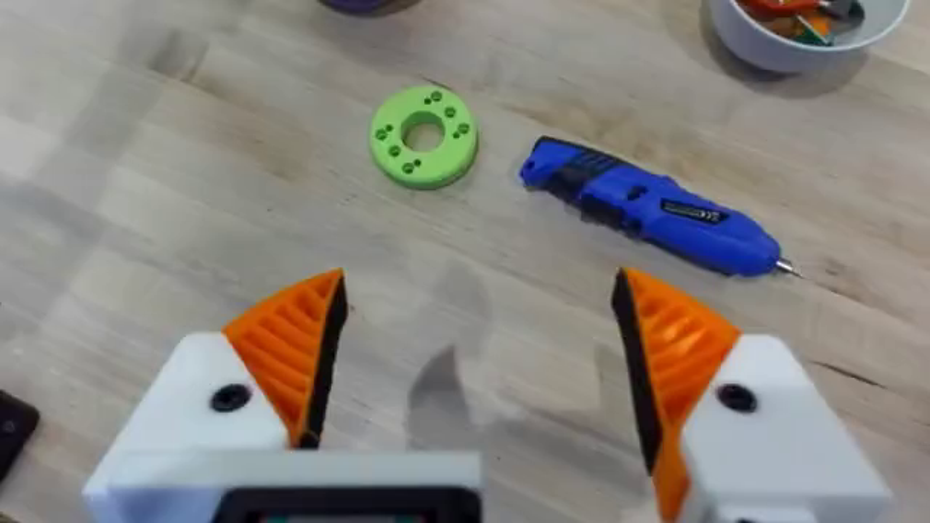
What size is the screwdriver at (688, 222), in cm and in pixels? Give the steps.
Real size ≈ 23.1 cm
Endpoints: (530, 155), (793, 268)
Size in the image = √((793 − 530)² + (268 − 155)²) = 286 px
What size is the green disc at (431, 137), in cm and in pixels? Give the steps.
Real size ≈ 9.0 cm
Endpoints: (369, 137), (477, 137)
Size in the image = 477 − 369 = 108 px
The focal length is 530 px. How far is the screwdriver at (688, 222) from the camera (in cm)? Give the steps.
Depth = focal length × real size / size in the image = 530 × 23.1 / 286 = 42.8 cm
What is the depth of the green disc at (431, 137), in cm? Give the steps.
Depth = focal length × real size / size in the image = 530 × 9.0 / 108 = 44.2 cm
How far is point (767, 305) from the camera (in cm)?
42.4
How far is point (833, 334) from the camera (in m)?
0.417
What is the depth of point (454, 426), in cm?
40.4
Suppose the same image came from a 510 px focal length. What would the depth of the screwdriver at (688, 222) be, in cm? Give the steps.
Depth = focal length × real size / size in the image = 510 × 23.1 / 286 = 41.2 cm
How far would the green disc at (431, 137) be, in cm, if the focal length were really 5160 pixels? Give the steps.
Depth = focal length × real size / size in the image = 5160 × 9.0 / 108 = 430.0 cm
